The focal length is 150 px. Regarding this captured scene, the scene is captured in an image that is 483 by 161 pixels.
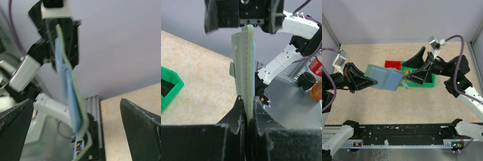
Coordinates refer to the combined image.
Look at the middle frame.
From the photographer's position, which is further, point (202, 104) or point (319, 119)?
point (319, 119)

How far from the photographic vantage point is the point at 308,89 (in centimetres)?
97.0

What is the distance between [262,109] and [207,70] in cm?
70.1

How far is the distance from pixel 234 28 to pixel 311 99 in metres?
0.656

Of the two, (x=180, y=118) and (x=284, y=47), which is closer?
(x=180, y=118)

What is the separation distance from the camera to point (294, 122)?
2.411 feet

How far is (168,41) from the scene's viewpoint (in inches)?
32.40

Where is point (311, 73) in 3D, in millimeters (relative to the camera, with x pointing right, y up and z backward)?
(431, 40, -874)

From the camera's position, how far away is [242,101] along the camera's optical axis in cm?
12.4

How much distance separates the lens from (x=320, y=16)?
0.708m

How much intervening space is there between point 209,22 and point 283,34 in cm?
66.2

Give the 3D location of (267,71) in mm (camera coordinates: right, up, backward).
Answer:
(109, 39, -613)

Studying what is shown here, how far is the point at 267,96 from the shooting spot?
793 millimetres

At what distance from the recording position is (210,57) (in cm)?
85.3

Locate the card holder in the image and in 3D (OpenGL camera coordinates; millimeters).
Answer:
(247, 67), at (5, 10, -106)

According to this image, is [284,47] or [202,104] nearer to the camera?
[202,104]

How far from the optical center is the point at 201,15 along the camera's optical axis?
83.1 cm

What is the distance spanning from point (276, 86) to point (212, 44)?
1.601ft
